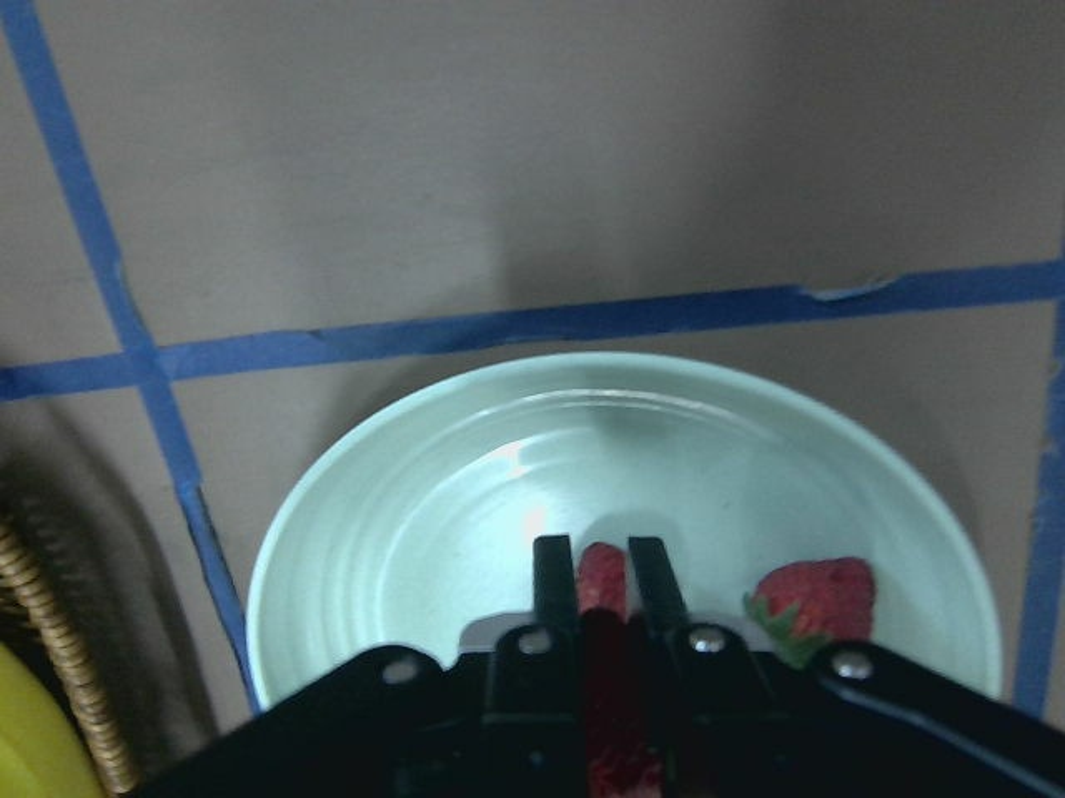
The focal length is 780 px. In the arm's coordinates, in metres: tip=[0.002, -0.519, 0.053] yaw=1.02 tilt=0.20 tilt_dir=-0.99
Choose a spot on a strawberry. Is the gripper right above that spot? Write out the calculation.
Strawberry: at (811, 602)
Spot straight below the gripper: (601, 584)
Error right in the picture ≈ 0.050 m
Error up in the picture ≈ -0.024 m
Picture right, in the arm's axes = (cos(yaw), sin(yaw)) = (cos(1.02), sin(1.02)) = (0.523, 0.852)
Picture up, in the arm's axes = (-sin(yaw), cos(yaw)) = (-0.852, 0.523)
Move = error right × picture right + error up × picture up = 0.050 × (0.523, 0.852) + (-0.024) × (-0.852, 0.523) = (0.047, 0.030) m
Goal = tip + move = (0.002, -0.519) + (0.047, 0.030) = (0.049, -0.489) m
Distance to move = √(0.047² + 0.030²) = 0.056 m
Lined up (within 0.02 m)? 0.056 ≥ 0.02, so no
